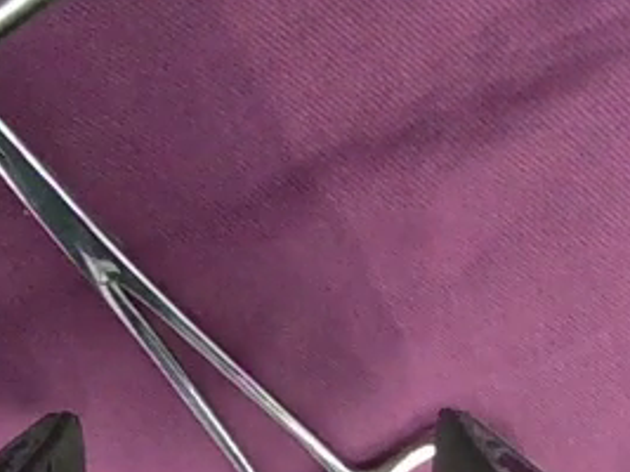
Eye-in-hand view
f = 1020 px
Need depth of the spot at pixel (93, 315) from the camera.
The z-distance from the camera to the spot at pixel (93, 315) is 0.144 meters.
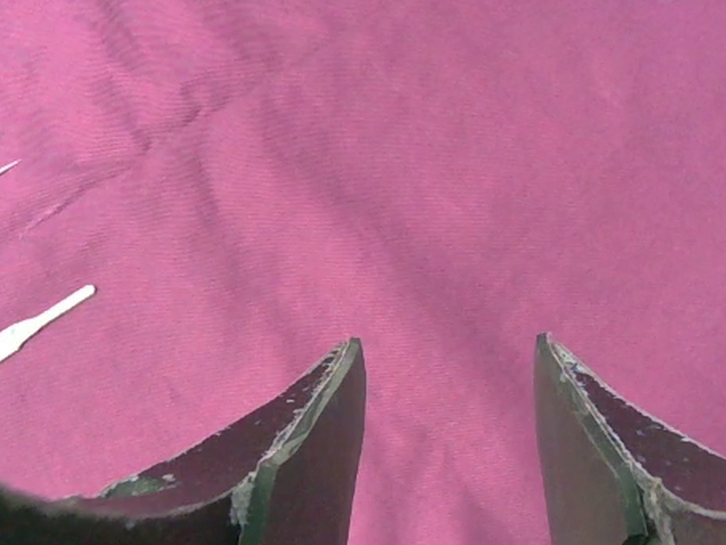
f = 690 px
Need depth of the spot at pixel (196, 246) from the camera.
The z-distance from the camera to the spot at pixel (196, 246) is 0.286 meters.
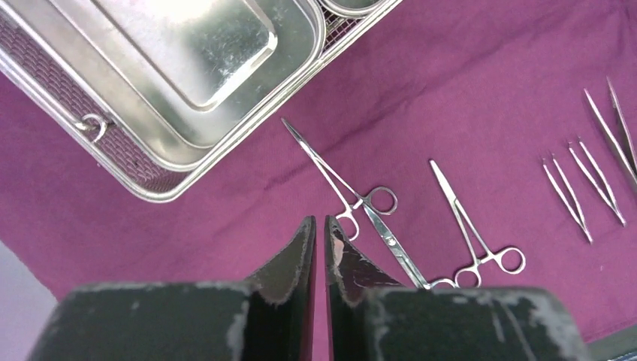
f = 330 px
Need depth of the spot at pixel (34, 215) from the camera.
The z-distance from the camera to the spot at pixel (34, 215) is 0.312 meters.
